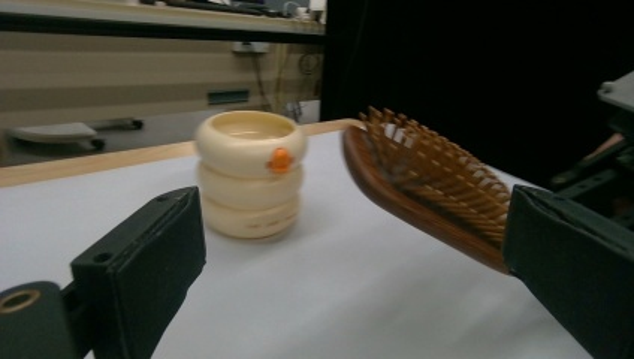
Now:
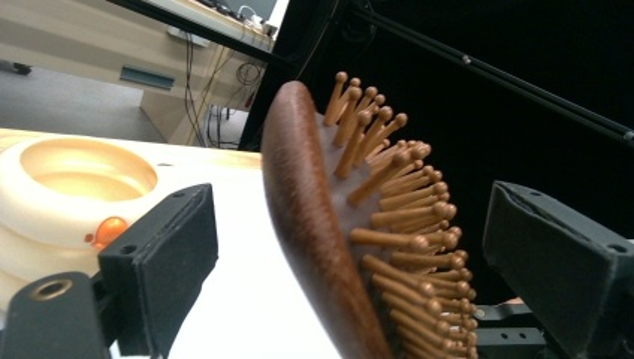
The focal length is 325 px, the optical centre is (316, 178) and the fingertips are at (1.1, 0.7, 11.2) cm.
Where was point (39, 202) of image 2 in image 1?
[234, 147]
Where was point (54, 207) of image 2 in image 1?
[243, 148]
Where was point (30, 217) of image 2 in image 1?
[231, 159]
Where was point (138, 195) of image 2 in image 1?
[287, 134]
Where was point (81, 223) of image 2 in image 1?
[262, 155]
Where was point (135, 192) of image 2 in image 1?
[284, 133]
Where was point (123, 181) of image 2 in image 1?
[275, 131]
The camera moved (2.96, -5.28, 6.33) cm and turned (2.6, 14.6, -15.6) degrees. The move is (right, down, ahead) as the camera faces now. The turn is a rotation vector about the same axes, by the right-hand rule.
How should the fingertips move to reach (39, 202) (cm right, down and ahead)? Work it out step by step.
Same point in image 1: (234, 147)
Lens distortion: small
With the camera's turn undone = (234, 147) rotated by (-2.6, -14.6, 15.6) degrees = (150, 125)
Parallax in x = 150 − 39 = 111 px
Pixels from centre = 150 − 316 = -166 px
Depth = (focal length × move right − pixels from centre × move ahead) / parallax = (325 × 2.96 − (-166) × 6.33) / 111 = (962 − (-1050.78)) / 111 = 2012.78 / 111 = 18.1 cm
Right of the camera ≈ -15.6 cm
Down from the camera ≈ 1.3 cm
From the fingertips = (right, down, depth) − fingertips = (-15.6, 1.3, 18.1) − (1.1, 0.7, 11.2) = (-16.7, 0.6, 6.9) cm
Between the fingers? no
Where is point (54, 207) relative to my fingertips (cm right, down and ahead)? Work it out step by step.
Same point in image 1: (243, 148)
Lens distortion: small
With the camera's turn undone = (243, 148) rotated by (-2.6, -14.6, 15.6) degrees = (160, 129)
Parallax in x = 160 − 54 = 106 px
Pixels from centre = 160 − 316 = -156 px
Depth = (focal length × move right − pixels from centre × move ahead) / parallax = (325 × 2.96 − (-156) × 6.33) / 106 = (962 − (-987.48)) / 106 = 1949.48 / 106 = 18.4 cm
Right of the camera ≈ -15.0 cm
Down from the camera ≈ 1.6 cm
From the fingertips = (right, down, depth) − fingertips = (-15.0, 1.6, 18.4) − (1.1, 0.7, 11.2) = (-16.1, 0.9, 7.2) cm
Between the fingers? no
